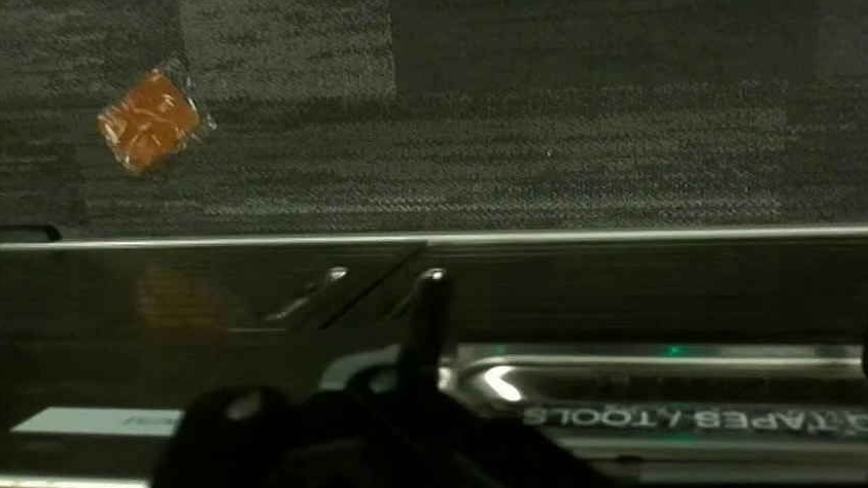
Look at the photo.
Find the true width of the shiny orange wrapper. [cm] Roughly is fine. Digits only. 12
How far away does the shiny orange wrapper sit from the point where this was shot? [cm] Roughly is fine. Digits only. 115
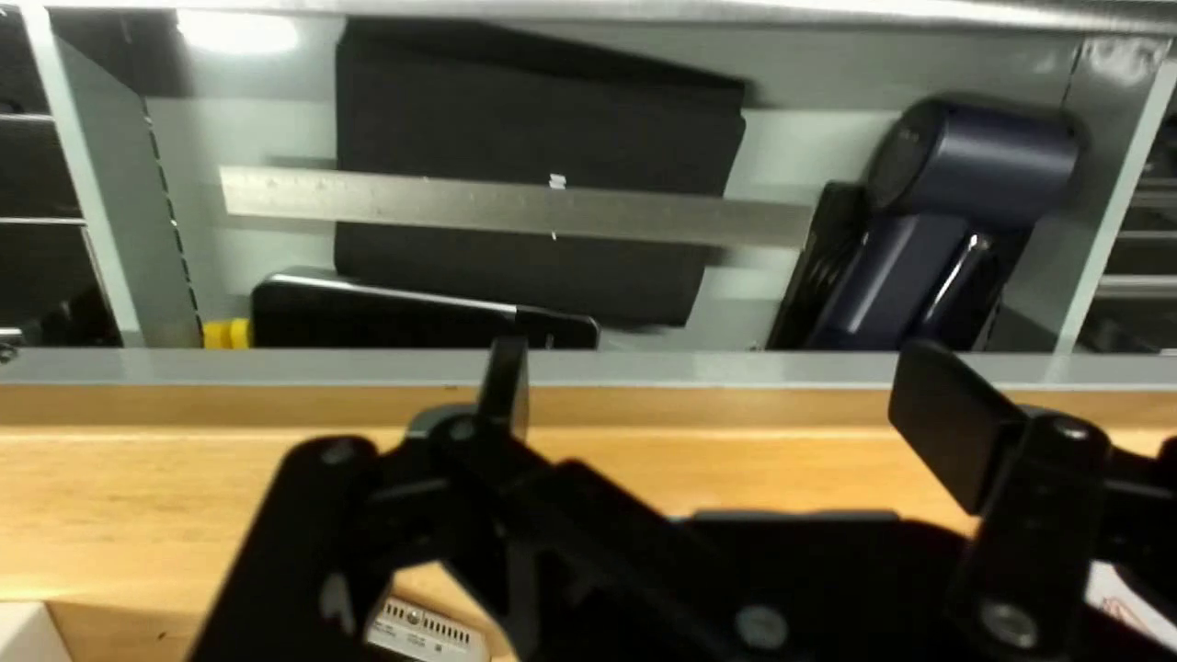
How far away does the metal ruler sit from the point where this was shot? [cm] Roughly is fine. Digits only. 35
